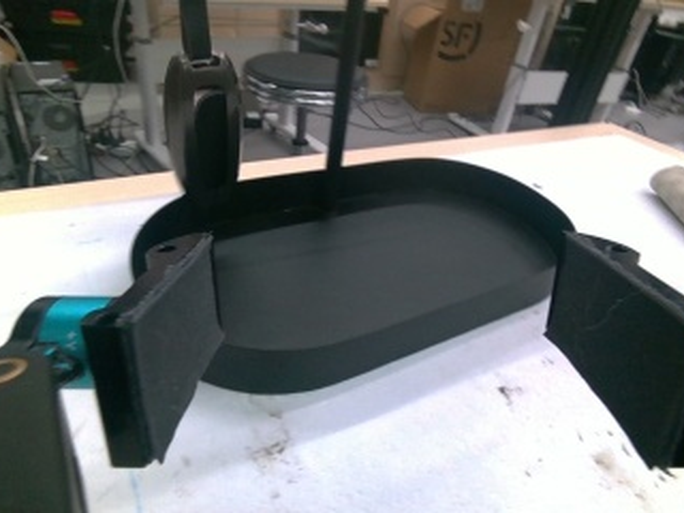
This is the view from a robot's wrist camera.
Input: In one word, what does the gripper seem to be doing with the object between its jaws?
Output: Grasping
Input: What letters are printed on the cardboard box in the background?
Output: SF
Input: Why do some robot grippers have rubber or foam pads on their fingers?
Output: The pads add friction and cushioning, so objects are less likely to slip or get damaged.
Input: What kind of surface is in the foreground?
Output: It is a white tabletop with some dark smudges and a light wood-coloured edge.
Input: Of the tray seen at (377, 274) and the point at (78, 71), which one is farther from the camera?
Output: point at (78, 71)
